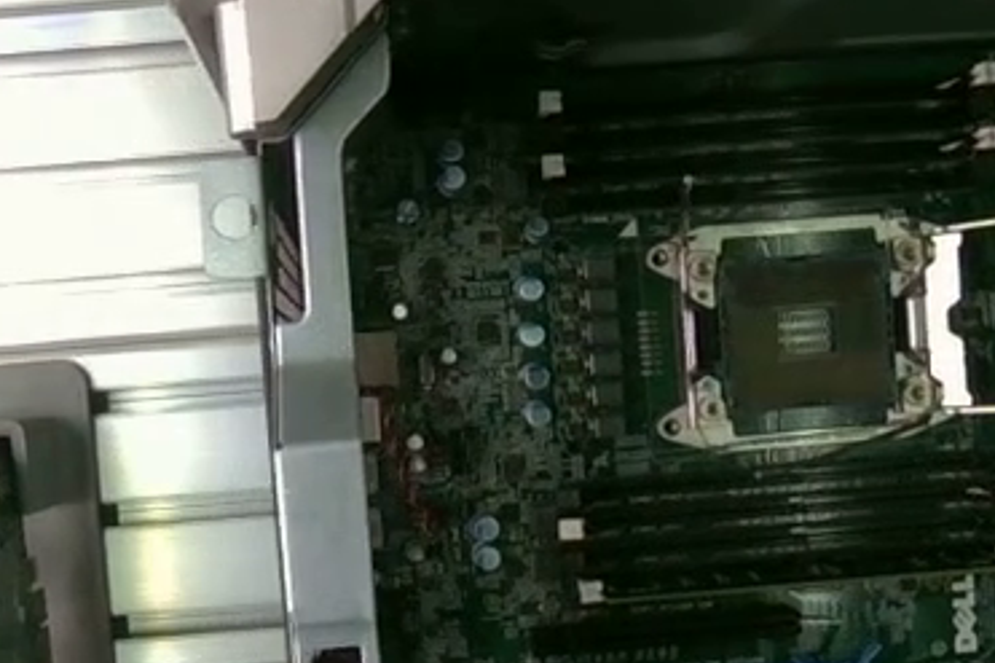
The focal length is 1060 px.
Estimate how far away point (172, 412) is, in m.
0.373
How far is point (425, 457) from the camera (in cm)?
34.5
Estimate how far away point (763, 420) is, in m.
0.353
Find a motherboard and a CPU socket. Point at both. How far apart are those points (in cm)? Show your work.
Motherboard: pixel (789, 390), depth ≈ 35.2 cm
CPU socket: pixel (797, 323), depth ≈ 35.2 cm
Offset in the image plane ≈ 2.3 cm
Depth offset = 35.2 - 35.2 = 0.0 cm
Distance = √(offset in the image plane² + depth offset²) = √(2.3² + 0.0²) = 2.3 cm
